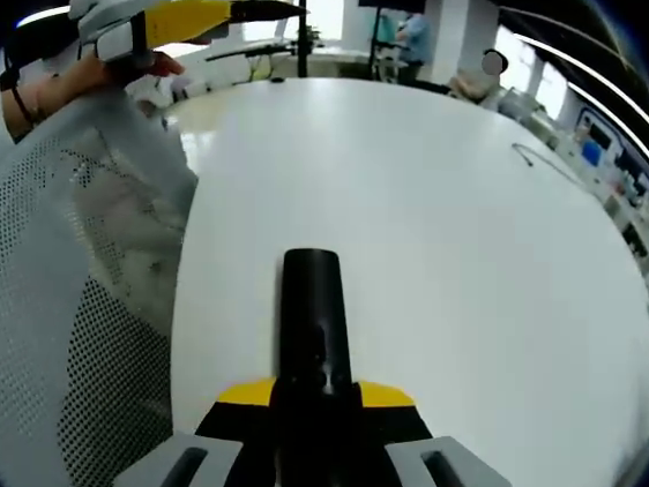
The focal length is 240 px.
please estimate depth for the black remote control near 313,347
about 10.6cm
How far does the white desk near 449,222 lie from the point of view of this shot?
about 21.5cm
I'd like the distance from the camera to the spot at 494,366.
about 12.5cm
